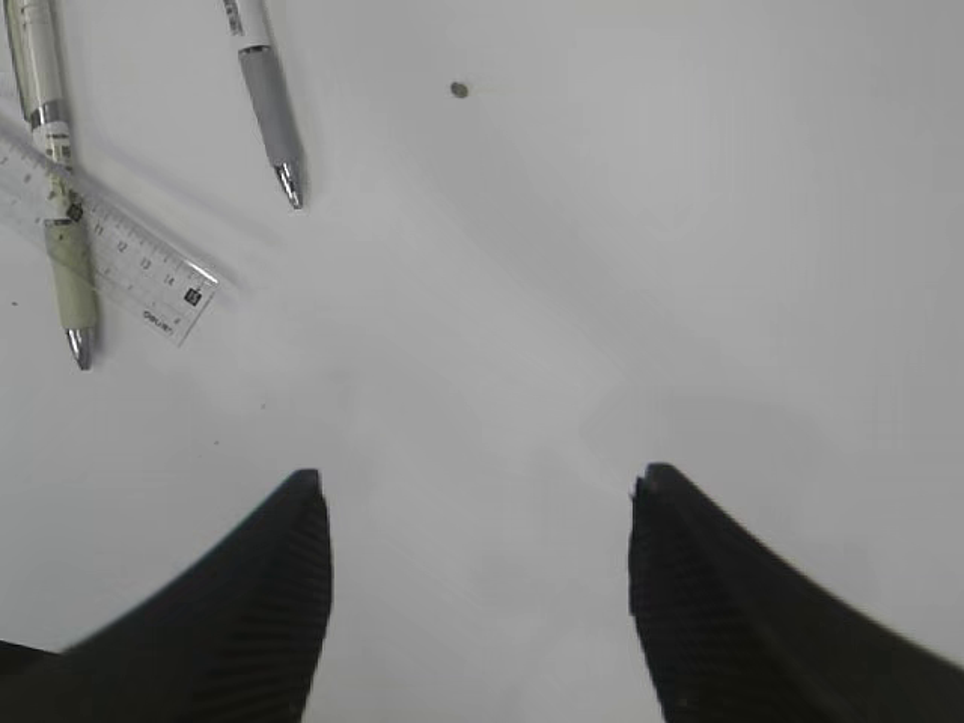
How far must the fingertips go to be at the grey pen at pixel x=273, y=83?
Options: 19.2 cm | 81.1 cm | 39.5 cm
19.2 cm
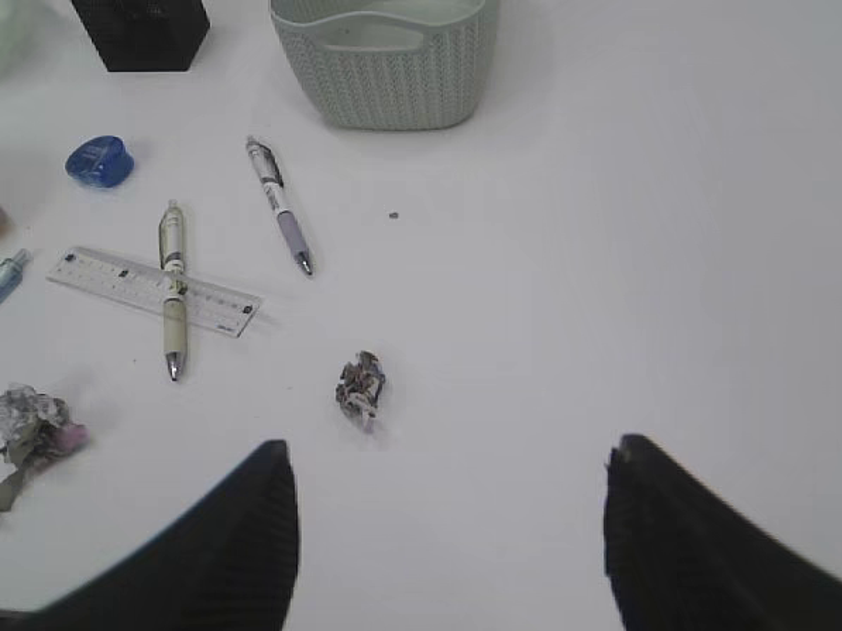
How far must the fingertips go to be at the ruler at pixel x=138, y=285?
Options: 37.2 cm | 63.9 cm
37.2 cm
